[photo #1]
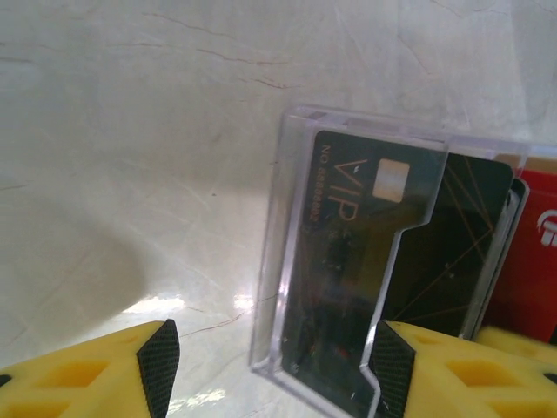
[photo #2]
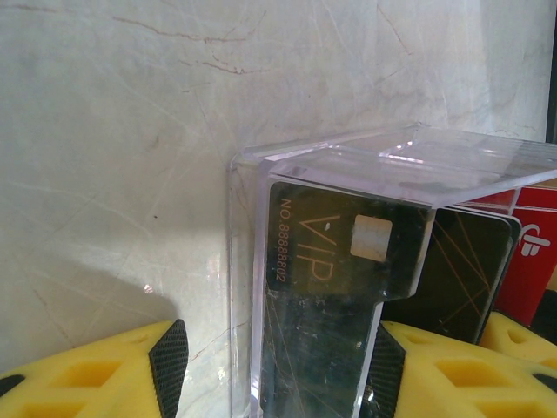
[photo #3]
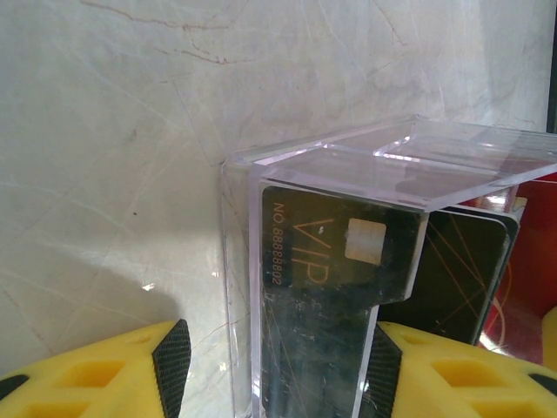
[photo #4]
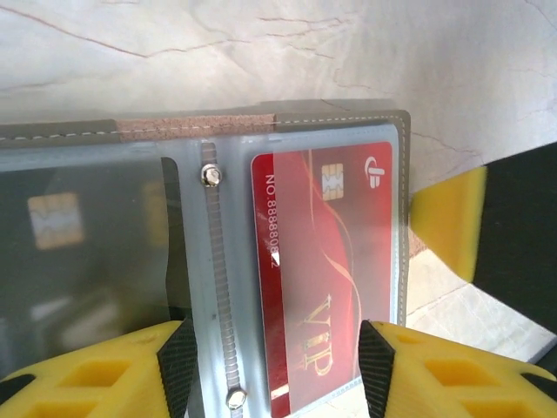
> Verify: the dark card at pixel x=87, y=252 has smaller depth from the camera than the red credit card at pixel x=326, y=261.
yes
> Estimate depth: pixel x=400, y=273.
~13.9 centimeters
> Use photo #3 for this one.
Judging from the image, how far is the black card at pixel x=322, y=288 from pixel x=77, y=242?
~5.8 centimeters
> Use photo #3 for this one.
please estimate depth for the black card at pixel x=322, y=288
~8.9 centimeters
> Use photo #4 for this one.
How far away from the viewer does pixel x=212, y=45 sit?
~9.3 centimeters
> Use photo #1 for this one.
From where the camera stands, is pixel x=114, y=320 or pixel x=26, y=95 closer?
pixel x=26, y=95
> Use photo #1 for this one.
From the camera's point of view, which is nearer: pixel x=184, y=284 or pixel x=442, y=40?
pixel x=184, y=284
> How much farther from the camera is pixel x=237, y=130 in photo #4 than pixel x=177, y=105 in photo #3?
2.2 centimeters
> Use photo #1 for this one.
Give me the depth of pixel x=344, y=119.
~12.4 centimeters
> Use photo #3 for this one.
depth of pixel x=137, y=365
~6.5 centimeters
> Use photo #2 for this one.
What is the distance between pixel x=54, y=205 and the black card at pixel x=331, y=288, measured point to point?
~6.7 centimeters
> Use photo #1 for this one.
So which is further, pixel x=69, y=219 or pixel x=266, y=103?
pixel x=266, y=103
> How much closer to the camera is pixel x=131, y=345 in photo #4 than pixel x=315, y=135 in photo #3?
3.2 centimeters
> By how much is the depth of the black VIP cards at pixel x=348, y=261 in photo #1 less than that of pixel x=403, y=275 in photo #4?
3.8 centimeters
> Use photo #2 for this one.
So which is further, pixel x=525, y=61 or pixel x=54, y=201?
pixel x=525, y=61
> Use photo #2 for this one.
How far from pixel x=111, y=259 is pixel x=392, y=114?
~10.9 centimeters
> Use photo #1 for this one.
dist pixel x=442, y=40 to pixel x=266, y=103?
~8.9 centimeters
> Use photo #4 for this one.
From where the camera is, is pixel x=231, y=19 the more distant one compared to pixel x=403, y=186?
no
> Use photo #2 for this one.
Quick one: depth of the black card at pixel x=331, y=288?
~9.2 centimeters
